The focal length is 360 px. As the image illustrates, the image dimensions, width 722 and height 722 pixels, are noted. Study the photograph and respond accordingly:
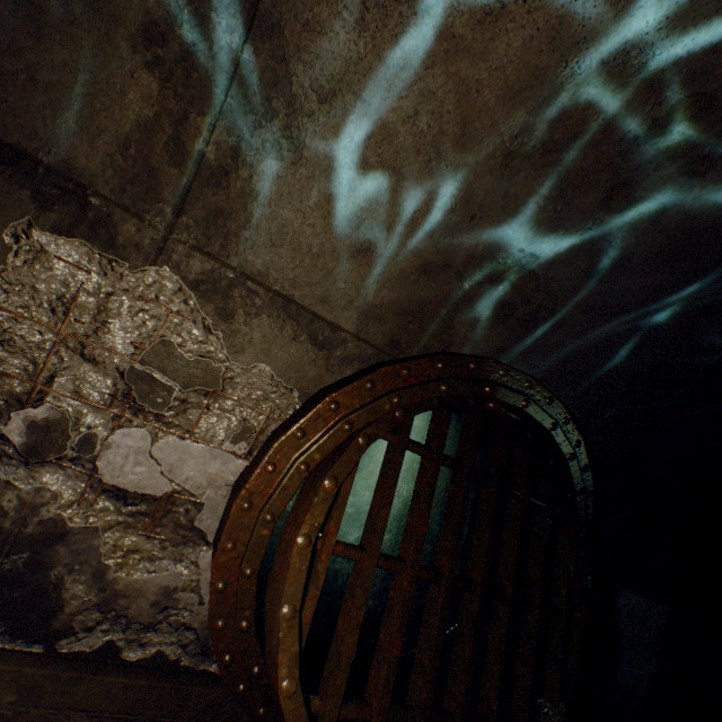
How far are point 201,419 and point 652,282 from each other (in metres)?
2.84

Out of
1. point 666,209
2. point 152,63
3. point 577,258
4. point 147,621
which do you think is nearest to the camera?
point 152,63

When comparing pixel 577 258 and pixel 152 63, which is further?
pixel 577 258

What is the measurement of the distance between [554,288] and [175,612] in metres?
3.19

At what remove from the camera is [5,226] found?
5.64 feet

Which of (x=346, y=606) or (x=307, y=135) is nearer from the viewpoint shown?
(x=307, y=135)

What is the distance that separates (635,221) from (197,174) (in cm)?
227

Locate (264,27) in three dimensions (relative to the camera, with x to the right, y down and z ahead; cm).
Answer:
(-40, -137, 148)

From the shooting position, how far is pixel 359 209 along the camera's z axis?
1.94 metres

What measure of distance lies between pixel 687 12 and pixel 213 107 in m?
1.85

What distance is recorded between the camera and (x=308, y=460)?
2.14 meters

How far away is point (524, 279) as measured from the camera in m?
2.21

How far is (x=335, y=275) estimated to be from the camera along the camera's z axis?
2.13 m

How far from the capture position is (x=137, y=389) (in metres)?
2.05

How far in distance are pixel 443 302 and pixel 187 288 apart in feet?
4.97

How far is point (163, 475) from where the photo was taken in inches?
85.7

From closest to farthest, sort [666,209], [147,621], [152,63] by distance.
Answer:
1. [152,63]
2. [666,209]
3. [147,621]

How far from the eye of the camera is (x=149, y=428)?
82.9 inches

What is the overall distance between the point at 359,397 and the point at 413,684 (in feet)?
5.72

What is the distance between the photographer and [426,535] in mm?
4531

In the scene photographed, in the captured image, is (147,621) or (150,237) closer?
(150,237)

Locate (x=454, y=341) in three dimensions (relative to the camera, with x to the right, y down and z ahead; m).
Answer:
(0.63, -0.13, 2.45)

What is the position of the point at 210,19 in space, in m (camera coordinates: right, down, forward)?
(-0.61, -1.39, 1.47)
